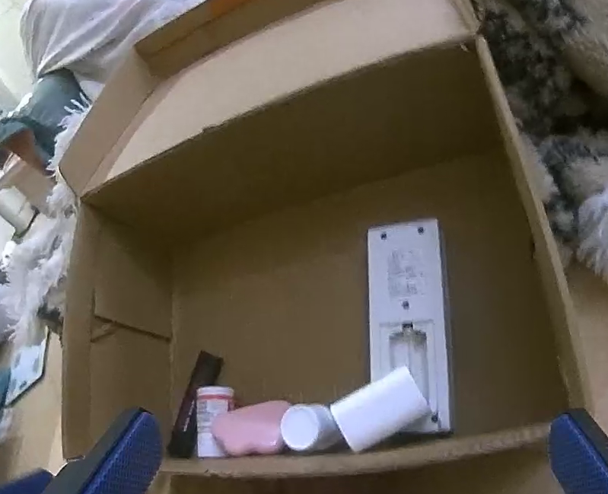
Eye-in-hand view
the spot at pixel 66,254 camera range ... 396mm
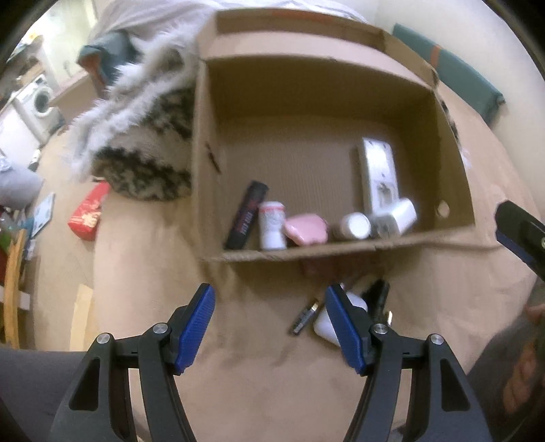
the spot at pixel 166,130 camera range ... 200mm
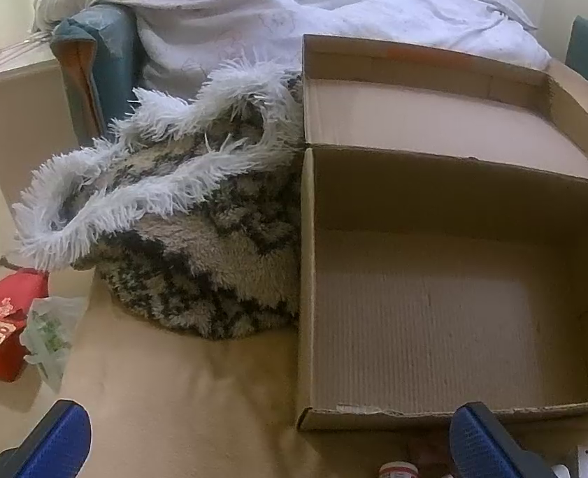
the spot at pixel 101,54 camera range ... 478mm
